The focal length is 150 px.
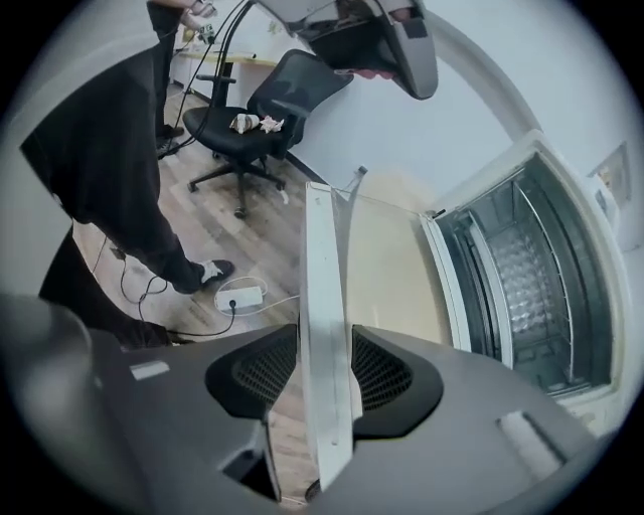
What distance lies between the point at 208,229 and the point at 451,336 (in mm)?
1066

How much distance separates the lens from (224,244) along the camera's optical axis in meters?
0.77

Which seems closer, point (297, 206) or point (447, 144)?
point (447, 144)

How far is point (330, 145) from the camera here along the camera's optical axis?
1003 mm

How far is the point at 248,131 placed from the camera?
1.847 feet

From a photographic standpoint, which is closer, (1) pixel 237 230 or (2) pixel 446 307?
(2) pixel 446 307

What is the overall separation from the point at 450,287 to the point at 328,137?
47.33 inches

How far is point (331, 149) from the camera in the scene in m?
1.02

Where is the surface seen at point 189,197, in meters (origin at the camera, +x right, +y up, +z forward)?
(-0.864, 0.352, 0.760)

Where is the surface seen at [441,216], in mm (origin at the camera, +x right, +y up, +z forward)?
(204, 62, 223)

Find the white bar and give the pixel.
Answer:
(321, 291)

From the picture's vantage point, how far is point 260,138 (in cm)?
57.6

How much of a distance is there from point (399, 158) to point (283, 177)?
88.0 cm

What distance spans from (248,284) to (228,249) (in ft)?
0.74

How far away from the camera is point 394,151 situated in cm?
83.0

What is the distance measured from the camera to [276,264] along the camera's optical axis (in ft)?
2.84

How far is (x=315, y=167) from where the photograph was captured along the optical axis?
3.888 feet

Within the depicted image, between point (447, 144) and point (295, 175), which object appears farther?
point (295, 175)
